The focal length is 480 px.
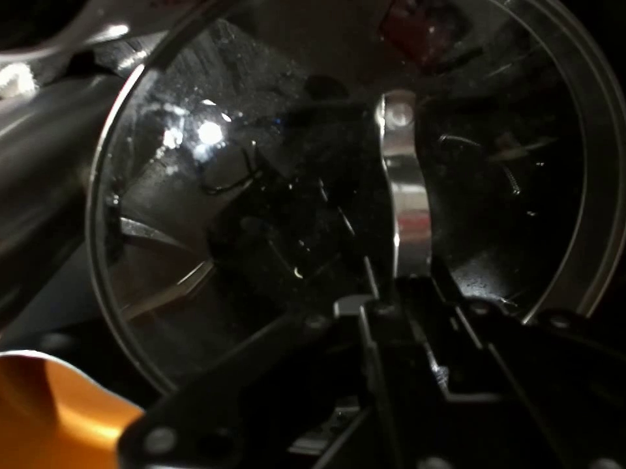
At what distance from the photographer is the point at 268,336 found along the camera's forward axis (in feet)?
0.373

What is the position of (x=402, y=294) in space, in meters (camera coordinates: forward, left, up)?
(0.143, -0.027, -0.018)

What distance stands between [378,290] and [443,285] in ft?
0.064

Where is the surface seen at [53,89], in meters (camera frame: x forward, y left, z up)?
(0.257, 0.138, 0.078)

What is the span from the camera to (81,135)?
9.17 inches

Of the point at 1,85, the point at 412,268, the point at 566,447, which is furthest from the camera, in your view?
the point at 1,85

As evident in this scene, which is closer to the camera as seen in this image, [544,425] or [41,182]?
[544,425]

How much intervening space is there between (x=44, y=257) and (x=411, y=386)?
0.161 metres

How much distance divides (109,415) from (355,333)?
376 millimetres

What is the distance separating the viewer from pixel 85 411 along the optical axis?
16.49 inches

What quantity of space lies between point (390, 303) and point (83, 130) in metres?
0.185

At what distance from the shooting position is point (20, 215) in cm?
17.7

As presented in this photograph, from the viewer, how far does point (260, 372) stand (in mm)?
100

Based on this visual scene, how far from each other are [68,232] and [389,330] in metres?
0.157

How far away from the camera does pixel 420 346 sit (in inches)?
4.04

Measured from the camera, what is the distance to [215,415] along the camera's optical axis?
0.089 meters

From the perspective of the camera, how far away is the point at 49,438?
0.409 meters

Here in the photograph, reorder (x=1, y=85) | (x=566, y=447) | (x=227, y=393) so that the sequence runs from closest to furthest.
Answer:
1. (x=566, y=447)
2. (x=227, y=393)
3. (x=1, y=85)

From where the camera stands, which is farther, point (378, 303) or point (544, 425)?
point (378, 303)

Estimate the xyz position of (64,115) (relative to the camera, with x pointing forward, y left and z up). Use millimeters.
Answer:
(235, 122, 58)

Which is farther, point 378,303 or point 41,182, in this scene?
point 41,182

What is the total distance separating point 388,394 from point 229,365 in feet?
0.117

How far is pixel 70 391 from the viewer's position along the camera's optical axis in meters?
0.410
